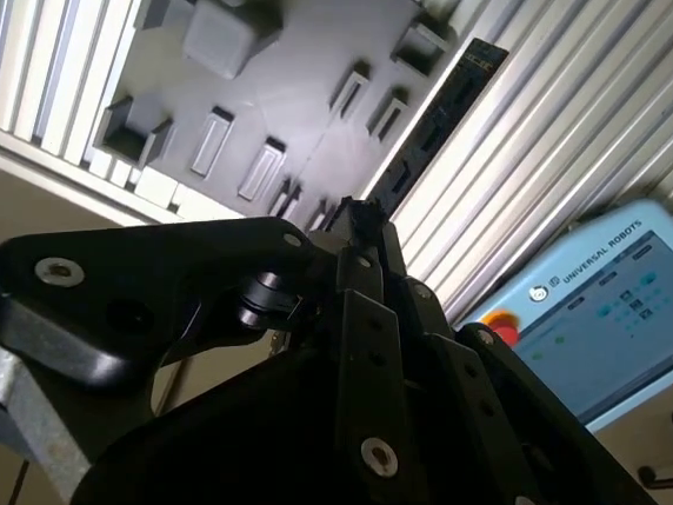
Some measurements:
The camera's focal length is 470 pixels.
### I'd like to know which is nearer the camera: point column 154, row 364 or point column 319, row 290.
Point column 154, row 364

### Guess how far point column 191, row 251 is from the lens.
Approximately 3.6 inches

### please estimate depth for point column 8, row 75
Approximately 14.5 inches

### How far into the scene is point column 165, row 95, counting from the camera?
Approximately 14.4 inches

### Report the depth value at point column 564, row 65.
Approximately 14.0 inches

